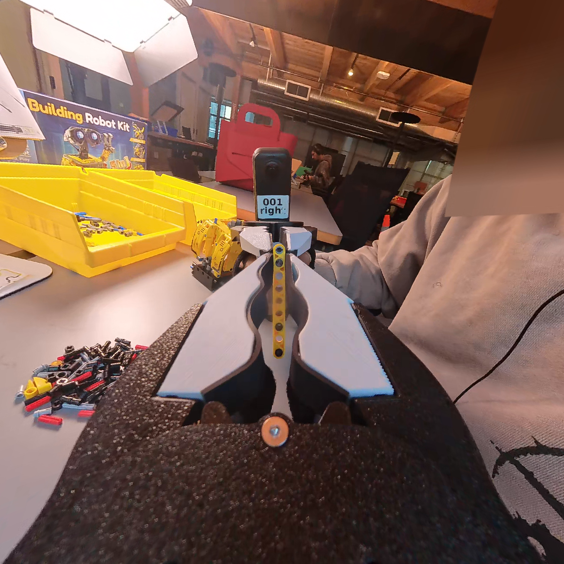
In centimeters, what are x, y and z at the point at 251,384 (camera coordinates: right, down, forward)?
(-0.9, 3.1, 7.1)

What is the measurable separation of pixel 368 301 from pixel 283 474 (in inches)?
17.57

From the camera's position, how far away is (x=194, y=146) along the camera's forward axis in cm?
254.8

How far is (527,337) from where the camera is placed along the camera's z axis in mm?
178

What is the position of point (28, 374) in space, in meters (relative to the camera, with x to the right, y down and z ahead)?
(-0.231, 0.085, 0.216)

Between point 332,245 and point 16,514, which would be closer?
point 16,514

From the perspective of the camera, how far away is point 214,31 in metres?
4.475

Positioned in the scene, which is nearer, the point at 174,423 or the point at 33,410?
the point at 174,423

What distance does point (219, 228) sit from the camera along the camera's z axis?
39.4 cm

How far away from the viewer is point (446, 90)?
4747 mm

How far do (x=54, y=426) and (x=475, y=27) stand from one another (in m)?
4.831

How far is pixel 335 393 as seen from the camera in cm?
6.5

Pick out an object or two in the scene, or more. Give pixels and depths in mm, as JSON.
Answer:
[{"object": "tabletop", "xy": [122, 305], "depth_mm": 325}, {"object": "yellow bin", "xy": [128, 253], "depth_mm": 385}, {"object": "yellow beam", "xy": [279, 302], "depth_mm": 145}, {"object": "part-built yellow model", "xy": [213, 247], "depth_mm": 411}]

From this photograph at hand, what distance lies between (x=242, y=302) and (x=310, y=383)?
4.2cm

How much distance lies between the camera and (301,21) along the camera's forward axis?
3042mm

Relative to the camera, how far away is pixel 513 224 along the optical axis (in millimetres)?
215

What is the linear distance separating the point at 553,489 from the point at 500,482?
0.104ft

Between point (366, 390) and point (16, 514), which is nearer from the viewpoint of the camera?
point (366, 390)
